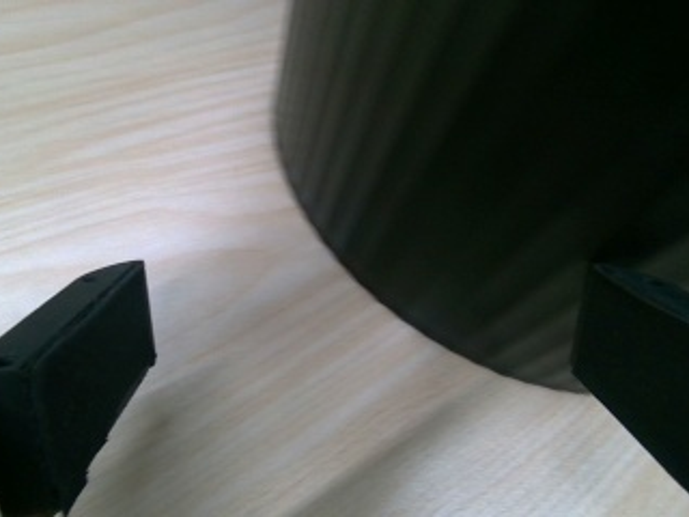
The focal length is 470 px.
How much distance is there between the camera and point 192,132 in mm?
155

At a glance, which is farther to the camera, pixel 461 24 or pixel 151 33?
pixel 151 33

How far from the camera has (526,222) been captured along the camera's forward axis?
9.6cm

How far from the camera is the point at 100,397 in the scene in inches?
2.72

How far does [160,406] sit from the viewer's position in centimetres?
10.5

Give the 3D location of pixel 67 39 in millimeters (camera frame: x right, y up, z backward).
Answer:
(-99, 78, -162)

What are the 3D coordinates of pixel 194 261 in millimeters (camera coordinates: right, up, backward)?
(-42, -1, -129)

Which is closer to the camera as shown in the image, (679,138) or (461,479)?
(679,138)

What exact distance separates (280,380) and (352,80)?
7.4 cm

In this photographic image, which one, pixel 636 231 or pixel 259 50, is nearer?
pixel 636 231

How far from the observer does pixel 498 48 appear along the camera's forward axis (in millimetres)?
78

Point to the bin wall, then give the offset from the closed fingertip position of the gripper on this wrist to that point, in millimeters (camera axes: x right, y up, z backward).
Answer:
(530,162), offset (30, 25, 27)

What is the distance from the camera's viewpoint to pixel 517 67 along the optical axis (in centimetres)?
7.8

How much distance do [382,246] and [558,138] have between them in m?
0.055

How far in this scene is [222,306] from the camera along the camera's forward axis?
0.406ft

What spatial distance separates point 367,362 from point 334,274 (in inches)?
1.12

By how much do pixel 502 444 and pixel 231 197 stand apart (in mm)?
106

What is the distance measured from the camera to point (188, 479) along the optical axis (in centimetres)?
9.9
